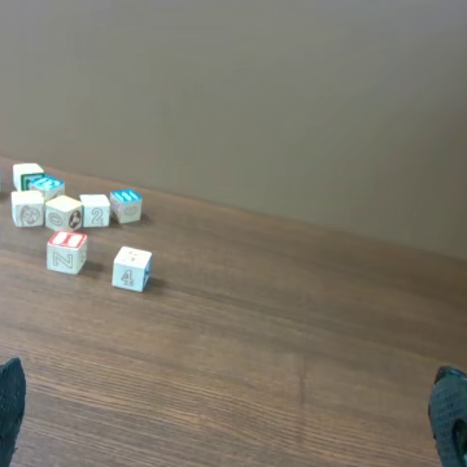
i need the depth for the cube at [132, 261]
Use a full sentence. The cube at [132, 261] appears at a camera distance of 398 mm.
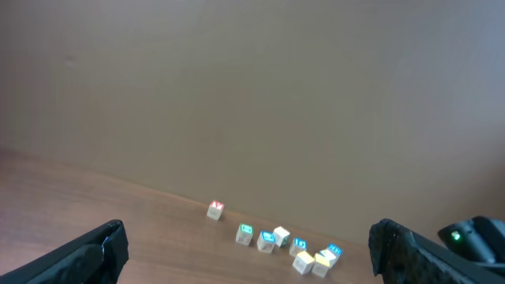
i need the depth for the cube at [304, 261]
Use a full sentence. The cube at [304, 261] appears at a camera distance of 528 mm.
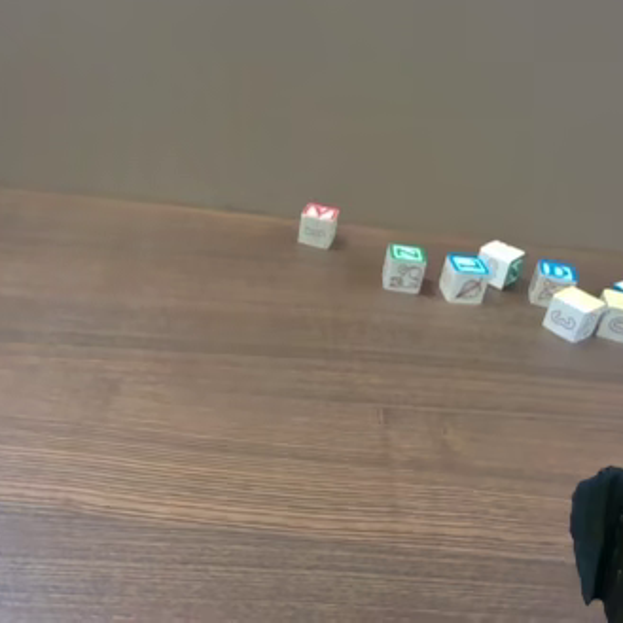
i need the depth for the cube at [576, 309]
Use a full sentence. The cube at [576, 309] appears at a camera distance of 473 mm.
